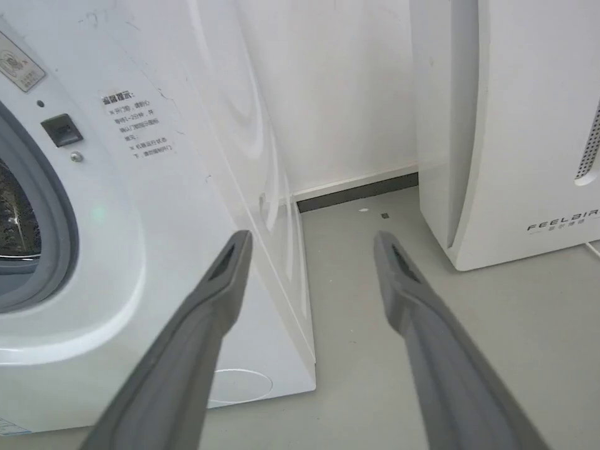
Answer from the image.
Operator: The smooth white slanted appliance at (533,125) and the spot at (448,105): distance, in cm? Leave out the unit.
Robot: 11.0
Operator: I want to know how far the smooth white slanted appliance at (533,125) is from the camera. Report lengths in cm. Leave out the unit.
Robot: 38.7
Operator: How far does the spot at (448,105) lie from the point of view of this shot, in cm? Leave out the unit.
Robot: 42.7
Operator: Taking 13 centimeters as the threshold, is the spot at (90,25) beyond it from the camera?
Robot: Yes.
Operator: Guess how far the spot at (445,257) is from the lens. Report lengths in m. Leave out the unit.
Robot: 0.638
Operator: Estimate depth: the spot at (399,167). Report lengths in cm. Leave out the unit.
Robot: 82.0
